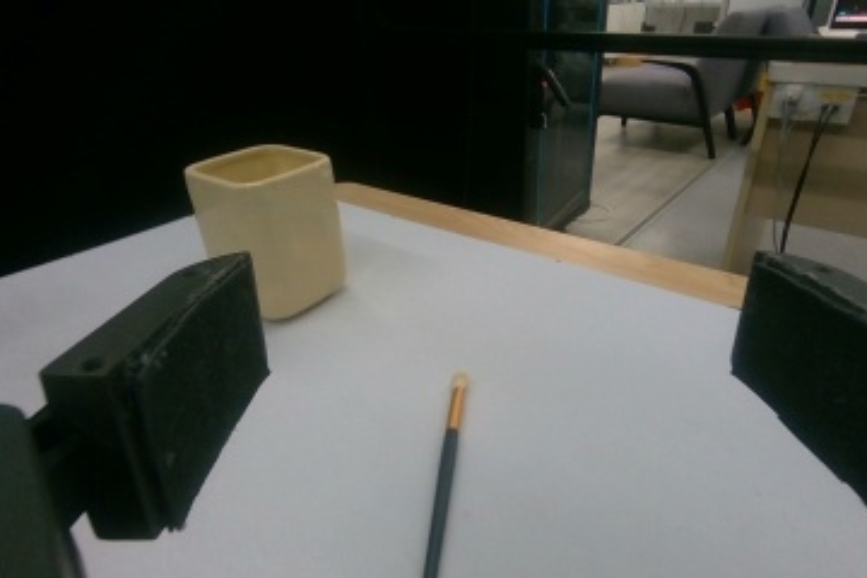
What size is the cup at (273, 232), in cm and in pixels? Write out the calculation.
Real size: about 13.7 cm
Edge pixels: (252, 147), (293, 313)
Size in pixels = sqrt((293 - 252)^2 + (313 - 147)^2) = 171 px
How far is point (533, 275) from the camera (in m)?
0.452
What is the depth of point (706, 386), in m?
0.320
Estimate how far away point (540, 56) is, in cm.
156.1
